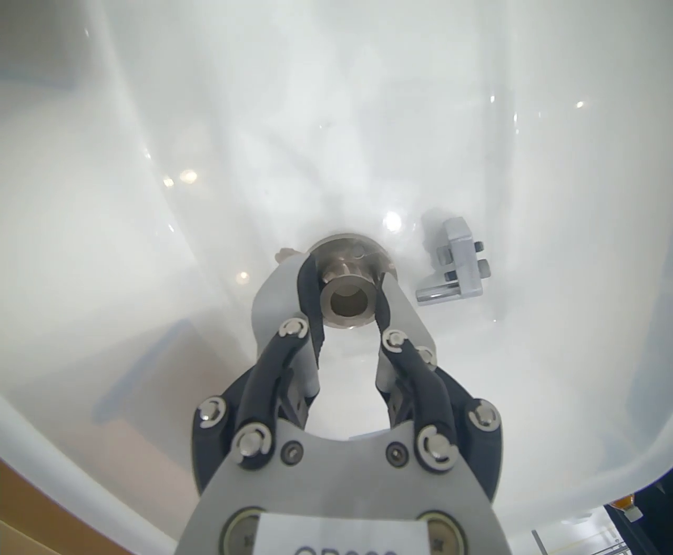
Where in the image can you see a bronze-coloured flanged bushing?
[347, 301]

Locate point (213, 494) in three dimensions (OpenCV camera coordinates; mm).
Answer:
(-27, 48, 53)

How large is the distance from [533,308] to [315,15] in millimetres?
202

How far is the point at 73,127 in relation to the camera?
0.335 ft

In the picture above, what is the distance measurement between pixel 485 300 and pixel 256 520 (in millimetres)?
159

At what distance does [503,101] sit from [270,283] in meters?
0.139

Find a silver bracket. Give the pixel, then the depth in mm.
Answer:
(466,265), 125 mm

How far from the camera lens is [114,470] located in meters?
0.210

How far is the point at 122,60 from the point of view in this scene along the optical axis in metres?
0.095

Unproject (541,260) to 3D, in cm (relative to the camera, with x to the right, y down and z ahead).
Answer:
(12.7, -1.1, 15.0)

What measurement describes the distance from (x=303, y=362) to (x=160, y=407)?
159 mm

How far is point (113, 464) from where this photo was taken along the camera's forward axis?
206mm

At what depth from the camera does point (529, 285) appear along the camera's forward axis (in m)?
0.156

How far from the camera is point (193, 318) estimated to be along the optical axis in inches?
5.80

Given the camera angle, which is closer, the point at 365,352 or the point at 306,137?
the point at 306,137

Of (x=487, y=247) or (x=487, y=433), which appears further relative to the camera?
(x=487, y=247)

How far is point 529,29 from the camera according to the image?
10.0 cm

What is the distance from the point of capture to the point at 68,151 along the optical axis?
0.350 feet

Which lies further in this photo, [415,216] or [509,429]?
[509,429]
